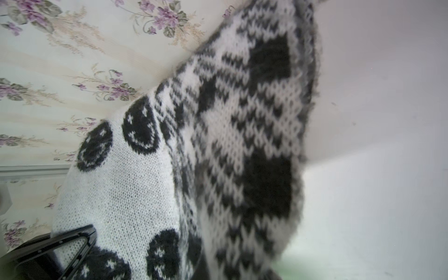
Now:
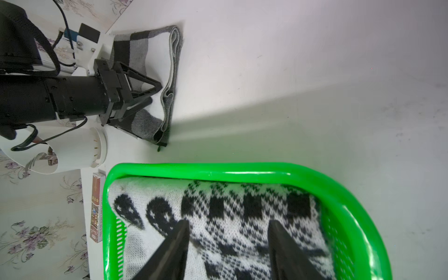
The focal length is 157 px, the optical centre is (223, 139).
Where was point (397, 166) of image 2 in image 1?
out of view
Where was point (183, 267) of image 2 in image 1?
on the gripper
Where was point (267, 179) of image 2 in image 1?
out of view
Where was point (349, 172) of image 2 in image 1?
out of view
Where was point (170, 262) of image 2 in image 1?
on the gripper
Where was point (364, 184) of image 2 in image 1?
out of view
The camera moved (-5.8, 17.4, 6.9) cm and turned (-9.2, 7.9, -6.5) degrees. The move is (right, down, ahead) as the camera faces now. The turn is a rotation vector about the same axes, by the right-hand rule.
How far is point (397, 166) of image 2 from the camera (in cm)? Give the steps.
Match in image 1: out of view, so can't triangulate
Depth by eye ≈ 16.4 cm
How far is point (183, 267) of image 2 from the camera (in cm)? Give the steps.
Match in image 1: it moves with the camera, so can't triangulate
Depth by eye ≈ 8.9 cm
